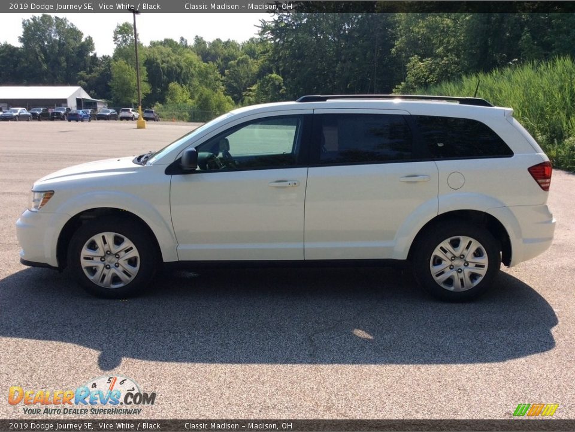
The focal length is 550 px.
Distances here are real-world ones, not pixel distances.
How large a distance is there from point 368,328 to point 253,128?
216 cm

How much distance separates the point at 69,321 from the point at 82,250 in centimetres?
73

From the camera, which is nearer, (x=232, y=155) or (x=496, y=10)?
(x=232, y=155)

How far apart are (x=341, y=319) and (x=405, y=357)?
2.81 ft

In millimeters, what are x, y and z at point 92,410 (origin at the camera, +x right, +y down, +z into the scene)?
(-1208, 1200, 3396)

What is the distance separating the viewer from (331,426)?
3205 millimetres

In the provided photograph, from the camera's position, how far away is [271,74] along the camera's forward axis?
2800 inches

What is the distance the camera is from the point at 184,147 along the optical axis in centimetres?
524

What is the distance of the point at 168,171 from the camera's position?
515 centimetres

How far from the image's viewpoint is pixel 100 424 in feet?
10.7

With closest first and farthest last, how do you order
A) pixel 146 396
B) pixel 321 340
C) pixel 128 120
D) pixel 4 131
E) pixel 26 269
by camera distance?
pixel 146 396
pixel 321 340
pixel 26 269
pixel 4 131
pixel 128 120

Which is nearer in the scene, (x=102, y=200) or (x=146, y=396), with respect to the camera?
(x=146, y=396)

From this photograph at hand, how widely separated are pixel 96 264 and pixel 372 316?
8.60 ft

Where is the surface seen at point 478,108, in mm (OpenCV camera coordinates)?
(1857, -1038, 5320)

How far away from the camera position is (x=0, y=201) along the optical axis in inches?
394

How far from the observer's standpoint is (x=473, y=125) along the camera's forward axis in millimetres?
5289

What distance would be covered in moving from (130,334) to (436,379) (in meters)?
2.41

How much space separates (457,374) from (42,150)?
20.2 metres

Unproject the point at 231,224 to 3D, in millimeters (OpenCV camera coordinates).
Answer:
(-526, 76, 5145)

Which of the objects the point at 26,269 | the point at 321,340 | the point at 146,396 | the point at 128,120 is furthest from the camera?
the point at 128,120

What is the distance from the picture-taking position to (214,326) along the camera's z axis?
15.3 feet

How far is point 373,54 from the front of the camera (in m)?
59.9

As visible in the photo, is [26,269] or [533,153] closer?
[533,153]
